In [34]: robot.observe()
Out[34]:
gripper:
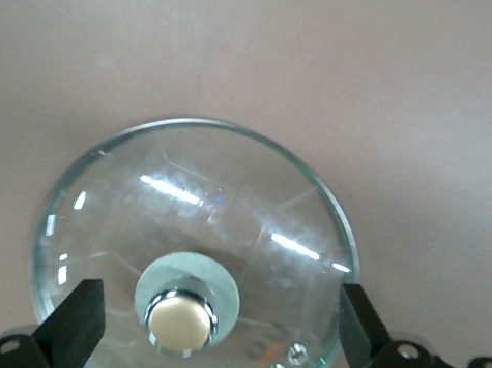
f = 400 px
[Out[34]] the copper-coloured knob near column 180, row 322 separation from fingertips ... 9.3 cm
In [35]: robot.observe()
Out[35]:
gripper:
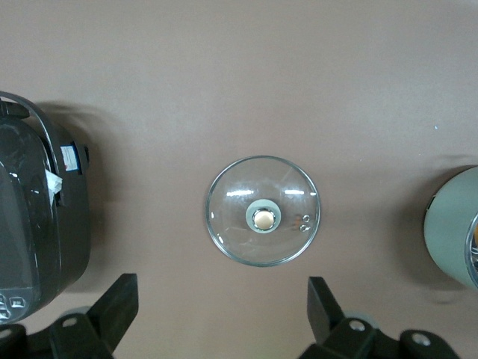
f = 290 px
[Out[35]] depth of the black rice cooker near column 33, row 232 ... 45.7 cm
